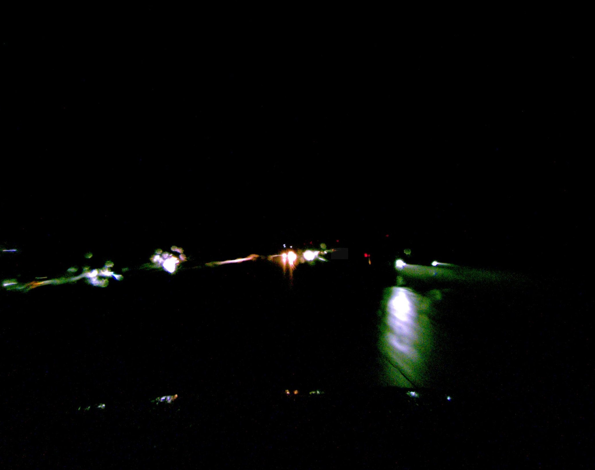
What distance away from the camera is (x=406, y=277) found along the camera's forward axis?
15324 millimetres

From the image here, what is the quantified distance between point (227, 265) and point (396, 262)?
18.5 meters

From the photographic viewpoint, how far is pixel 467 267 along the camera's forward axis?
1526 centimetres

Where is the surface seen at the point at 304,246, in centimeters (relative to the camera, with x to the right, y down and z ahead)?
(10, 19, 413)

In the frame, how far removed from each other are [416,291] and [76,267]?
98.5ft

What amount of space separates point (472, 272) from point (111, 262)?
3800cm

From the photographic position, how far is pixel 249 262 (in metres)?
41.1

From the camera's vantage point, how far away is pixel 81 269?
2498cm

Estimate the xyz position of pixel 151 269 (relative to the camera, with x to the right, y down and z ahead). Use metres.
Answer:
(-16.94, 4.06, 28.93)

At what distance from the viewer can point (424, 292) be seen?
10.8 meters

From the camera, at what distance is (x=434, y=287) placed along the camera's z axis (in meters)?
12.0

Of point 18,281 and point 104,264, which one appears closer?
point 18,281

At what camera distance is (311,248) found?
4.22 metres

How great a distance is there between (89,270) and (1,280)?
10.5m

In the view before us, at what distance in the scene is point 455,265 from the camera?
53.6 feet

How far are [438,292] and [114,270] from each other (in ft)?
96.0

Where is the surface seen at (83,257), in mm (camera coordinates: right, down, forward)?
(-22622, 2414, 25908)

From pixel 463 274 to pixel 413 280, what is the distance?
288 cm

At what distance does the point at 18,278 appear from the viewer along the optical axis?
56.0 ft
